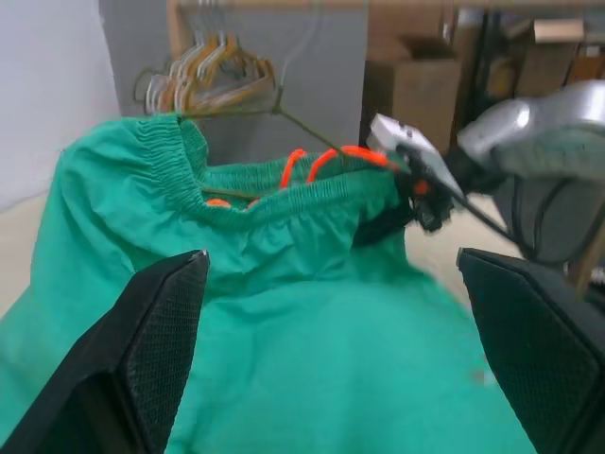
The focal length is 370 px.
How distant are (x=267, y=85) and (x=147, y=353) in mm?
793

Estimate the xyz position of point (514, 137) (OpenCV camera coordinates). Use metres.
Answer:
(0.182, -0.077, 0.314)

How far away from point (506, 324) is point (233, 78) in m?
0.79

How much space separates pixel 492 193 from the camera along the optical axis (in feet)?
1.16

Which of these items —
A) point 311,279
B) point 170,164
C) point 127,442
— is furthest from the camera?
point 311,279

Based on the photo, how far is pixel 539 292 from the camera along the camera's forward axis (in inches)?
2.83

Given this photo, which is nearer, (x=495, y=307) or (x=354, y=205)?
(x=495, y=307)

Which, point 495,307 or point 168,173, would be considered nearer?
point 495,307

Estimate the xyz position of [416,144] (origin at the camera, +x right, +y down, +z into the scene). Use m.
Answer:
(0.099, -0.073, 0.322)

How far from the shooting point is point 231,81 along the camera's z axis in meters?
0.75

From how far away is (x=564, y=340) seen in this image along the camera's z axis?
0.07m

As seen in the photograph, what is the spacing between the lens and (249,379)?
25.6 cm

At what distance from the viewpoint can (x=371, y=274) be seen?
36.6cm

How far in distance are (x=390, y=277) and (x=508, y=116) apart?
181 millimetres

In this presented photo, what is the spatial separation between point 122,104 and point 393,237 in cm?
74.1

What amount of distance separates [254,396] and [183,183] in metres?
0.16

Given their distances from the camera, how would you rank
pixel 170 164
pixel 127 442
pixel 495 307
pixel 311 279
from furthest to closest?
1. pixel 311 279
2. pixel 170 164
3. pixel 495 307
4. pixel 127 442

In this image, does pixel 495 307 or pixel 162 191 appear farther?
pixel 162 191

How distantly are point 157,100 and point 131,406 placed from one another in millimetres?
636

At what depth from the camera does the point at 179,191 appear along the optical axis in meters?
0.28

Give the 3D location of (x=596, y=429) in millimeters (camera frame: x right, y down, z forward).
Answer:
(49, 34, 60)

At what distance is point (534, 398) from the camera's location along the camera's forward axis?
0.239ft

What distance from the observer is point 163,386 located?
71mm
